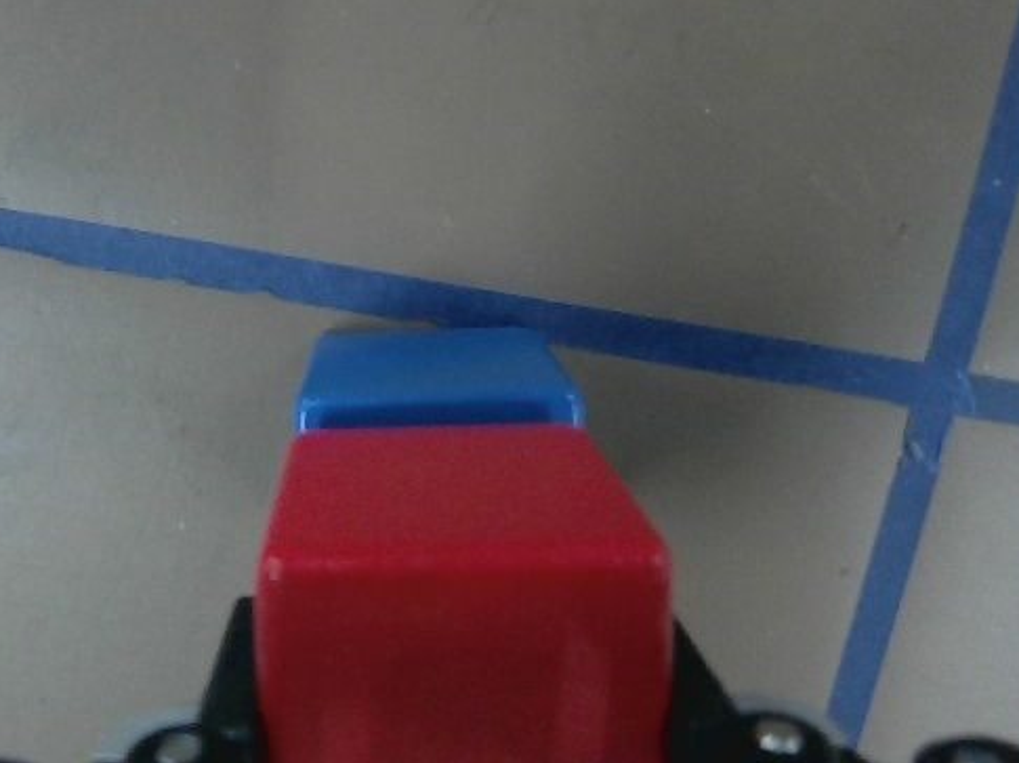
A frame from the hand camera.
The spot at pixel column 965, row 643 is 0 mm above the work surface.
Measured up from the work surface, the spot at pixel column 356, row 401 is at 47 mm.
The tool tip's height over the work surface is 61 mm.
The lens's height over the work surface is 208 mm.
